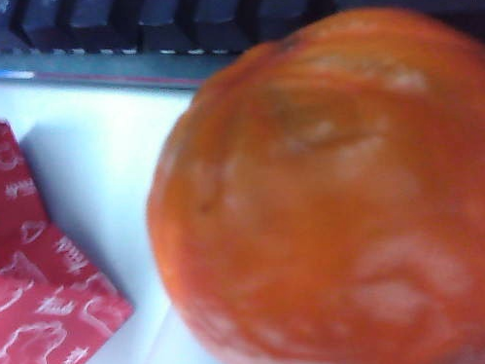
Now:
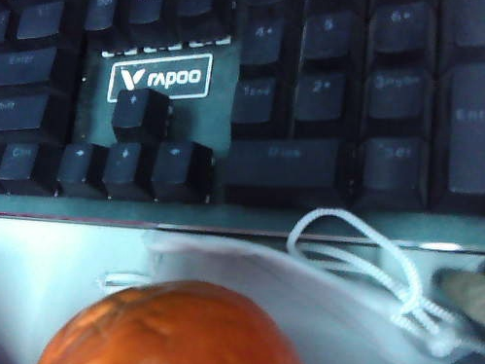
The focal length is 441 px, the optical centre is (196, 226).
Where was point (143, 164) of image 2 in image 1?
out of view
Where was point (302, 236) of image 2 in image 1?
moved
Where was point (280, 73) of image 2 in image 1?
out of view
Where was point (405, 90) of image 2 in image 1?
out of view
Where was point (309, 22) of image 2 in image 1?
out of view
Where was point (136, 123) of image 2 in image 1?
out of view
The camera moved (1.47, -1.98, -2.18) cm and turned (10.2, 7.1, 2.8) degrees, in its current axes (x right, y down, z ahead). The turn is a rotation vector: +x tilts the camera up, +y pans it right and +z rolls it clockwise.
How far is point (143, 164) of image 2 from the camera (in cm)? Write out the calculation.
Match in image 1: out of view, so can't triangulate
Depth by eye ≈ 15.9 cm
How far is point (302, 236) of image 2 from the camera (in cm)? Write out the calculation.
Match in image 1: it moved, so can't triangulate
Depth by eye ≈ 14.5 cm
